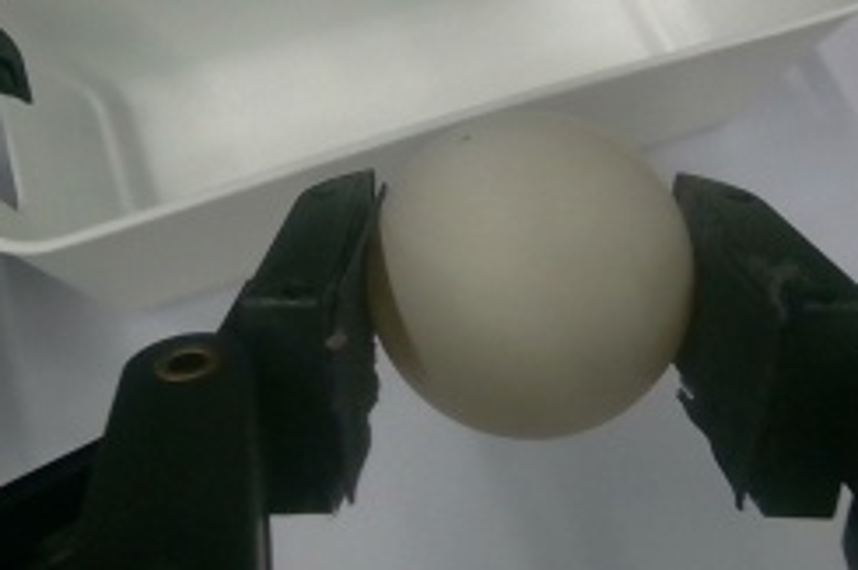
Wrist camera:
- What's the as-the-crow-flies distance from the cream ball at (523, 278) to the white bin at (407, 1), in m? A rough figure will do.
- Roughly 0.24 m.
